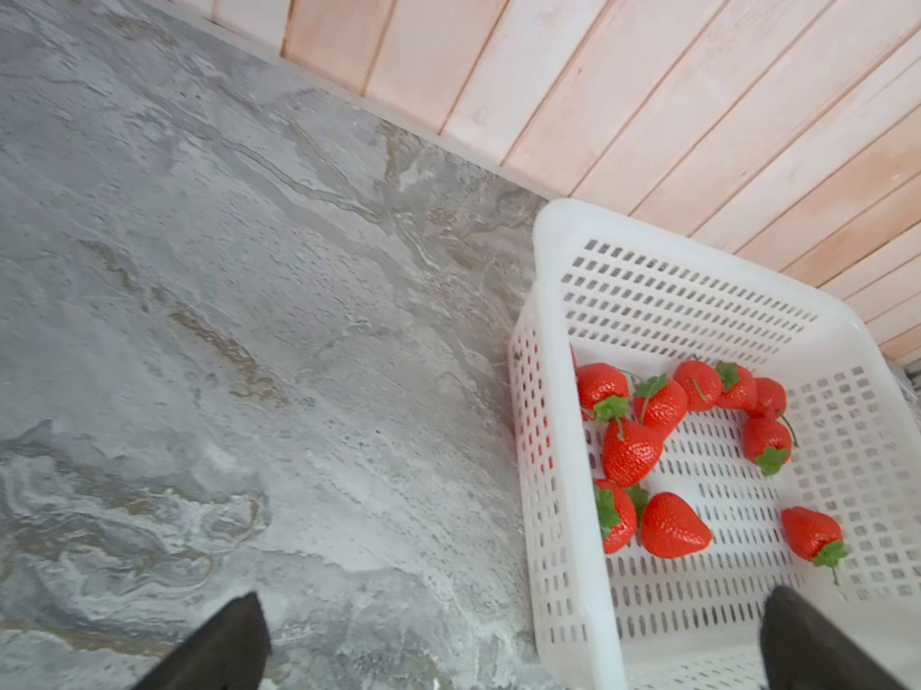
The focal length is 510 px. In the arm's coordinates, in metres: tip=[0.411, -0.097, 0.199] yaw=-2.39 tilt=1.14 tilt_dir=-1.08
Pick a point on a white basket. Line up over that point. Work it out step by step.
White basket: at (643, 627)
Going straight down, the gripper lands at: (305, 663)
Offset right in the image ≈ 0.200 m
Offset up in the image ≈ 0.022 m
Image right, in the arm's axes = (cos(yaw), sin(yaw)) = (cos(-2.39), sin(-2.39)) = (-0.731, -0.683)
Image up, in the arm's axes = (-sin(yaw), cos(yaw)) = (0.683, -0.731)
Move = offset right * image right + offset up * image up = 0.200 * (-0.731, -0.683) + 0.022 * (0.683, -0.731) = (-0.131, -0.153) m
Goal = tip + move = (0.411, -0.097) + (-0.131, -0.153) = (0.280, -0.250) m
Length of the move = sqrt((-0.131)^2 + (-0.153)^2) = 0.201 m
Lined up before the move (within 0.02 m)? 0.201 >= 0.02, so no
